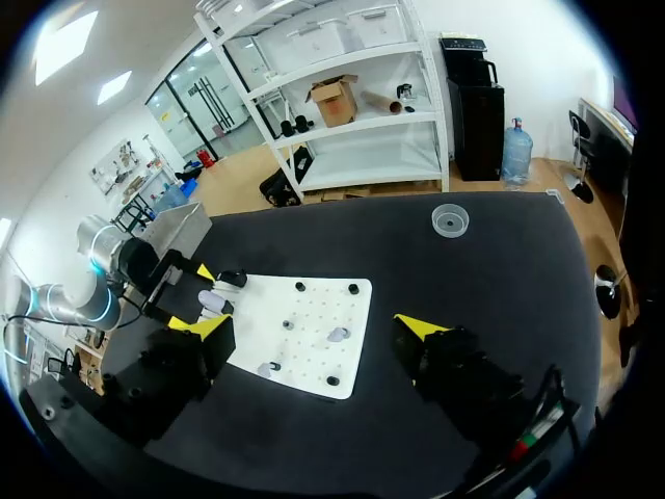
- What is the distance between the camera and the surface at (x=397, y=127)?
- 1.537 m
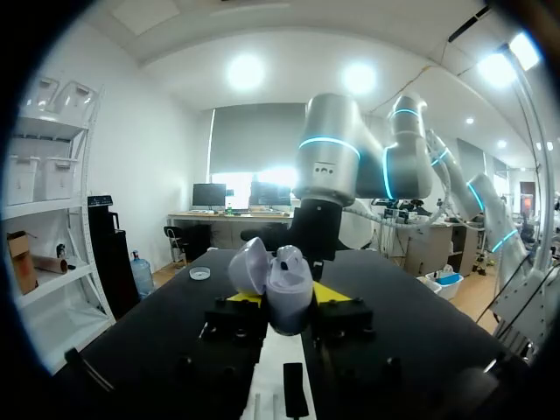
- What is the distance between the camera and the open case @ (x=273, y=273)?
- 0.099 m
